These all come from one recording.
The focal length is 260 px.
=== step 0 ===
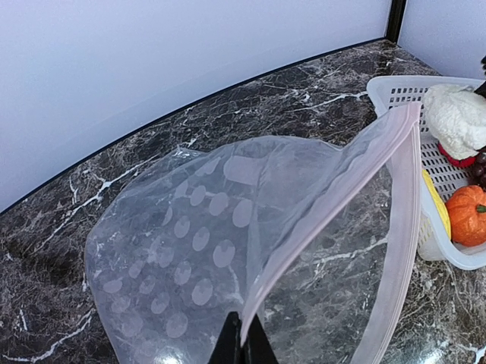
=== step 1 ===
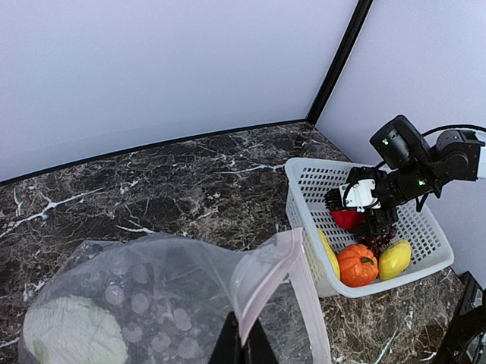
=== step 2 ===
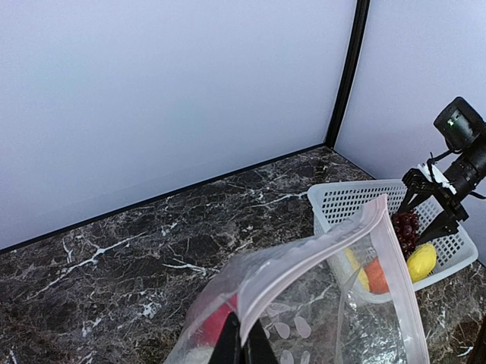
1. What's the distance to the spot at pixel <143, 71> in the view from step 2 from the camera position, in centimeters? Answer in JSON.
{"result_cm": 43.5}
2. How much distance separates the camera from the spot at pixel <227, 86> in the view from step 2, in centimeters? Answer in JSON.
{"result_cm": 56.0}
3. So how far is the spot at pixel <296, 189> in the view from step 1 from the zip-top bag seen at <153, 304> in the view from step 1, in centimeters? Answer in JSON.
{"result_cm": 26.9}
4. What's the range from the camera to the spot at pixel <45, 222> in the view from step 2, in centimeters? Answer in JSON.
{"result_cm": 46.5}
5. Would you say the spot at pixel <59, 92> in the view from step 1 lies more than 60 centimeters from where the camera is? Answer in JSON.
{"result": false}
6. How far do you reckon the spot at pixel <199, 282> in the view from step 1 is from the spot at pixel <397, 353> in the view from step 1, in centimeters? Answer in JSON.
{"result_cm": 37.3}
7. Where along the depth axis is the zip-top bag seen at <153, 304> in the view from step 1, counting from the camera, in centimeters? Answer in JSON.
{"result_cm": 30.4}
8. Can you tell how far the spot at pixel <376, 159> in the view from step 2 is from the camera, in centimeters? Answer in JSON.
{"result_cm": 77.7}
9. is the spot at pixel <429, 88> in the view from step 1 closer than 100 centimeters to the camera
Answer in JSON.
{"result": true}
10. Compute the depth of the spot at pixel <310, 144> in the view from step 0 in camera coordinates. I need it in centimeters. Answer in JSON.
{"result_cm": 37.8}
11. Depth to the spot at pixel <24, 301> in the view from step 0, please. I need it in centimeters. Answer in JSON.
{"result_cm": 29.4}
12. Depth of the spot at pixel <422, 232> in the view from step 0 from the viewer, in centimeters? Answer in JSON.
{"result_cm": 23.4}
